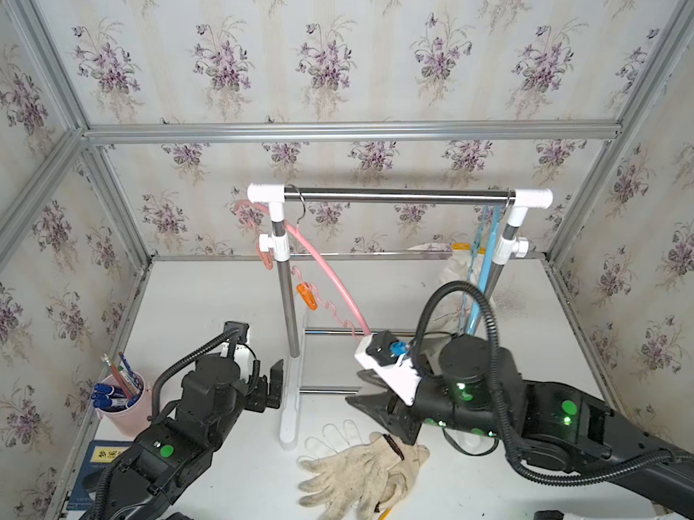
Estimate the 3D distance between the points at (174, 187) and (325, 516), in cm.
85.1
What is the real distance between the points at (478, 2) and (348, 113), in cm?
32.0
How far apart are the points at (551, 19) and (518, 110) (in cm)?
18.0
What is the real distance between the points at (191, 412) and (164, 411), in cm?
5.2
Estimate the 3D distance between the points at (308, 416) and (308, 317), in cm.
25.5
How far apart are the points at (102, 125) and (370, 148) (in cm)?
60.5
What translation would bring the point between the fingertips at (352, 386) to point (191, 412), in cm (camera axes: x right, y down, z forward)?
-20.2, 2.0, -6.1
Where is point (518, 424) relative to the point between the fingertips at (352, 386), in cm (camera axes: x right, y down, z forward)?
16.9, 0.9, -14.7
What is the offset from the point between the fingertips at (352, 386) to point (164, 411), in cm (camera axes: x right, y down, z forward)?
-24.7, 2.5, -3.5
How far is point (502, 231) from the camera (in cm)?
67.9
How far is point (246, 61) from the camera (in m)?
0.884
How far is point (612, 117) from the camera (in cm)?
97.4
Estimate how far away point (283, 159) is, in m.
1.062
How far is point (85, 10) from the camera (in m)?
0.794
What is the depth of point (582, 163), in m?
1.059
